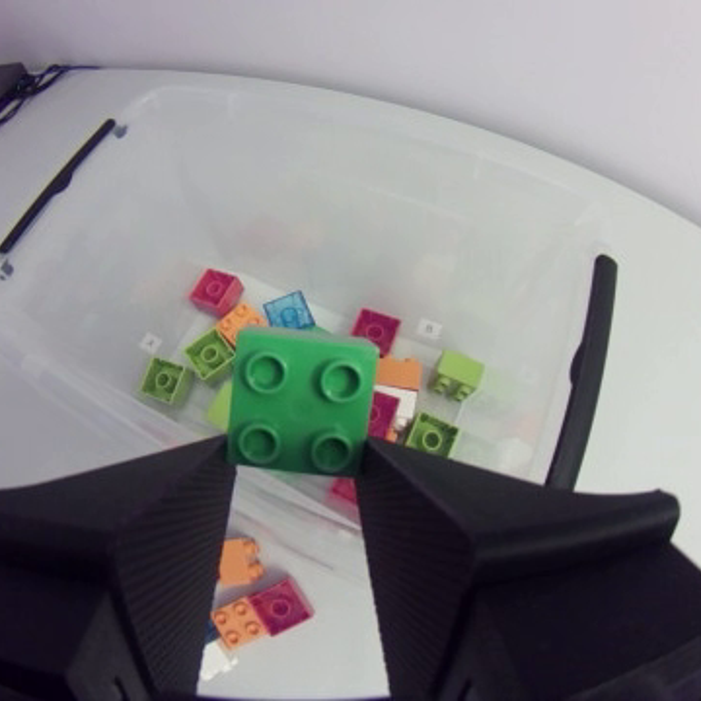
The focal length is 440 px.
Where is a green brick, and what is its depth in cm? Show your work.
Pixel: (302, 378)
Opposite edges: (290, 469), (310, 332)
Span in the image = √((310 - 290)² + (469 - 332)²) = 138 px
Actual span ≈ 3.0 cm
Depth = focal length · actual span / span in the image = 440 · 3.0 / 138 = 9.6 cm
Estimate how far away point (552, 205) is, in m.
0.182
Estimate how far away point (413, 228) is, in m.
0.243
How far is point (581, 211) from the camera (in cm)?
17.1
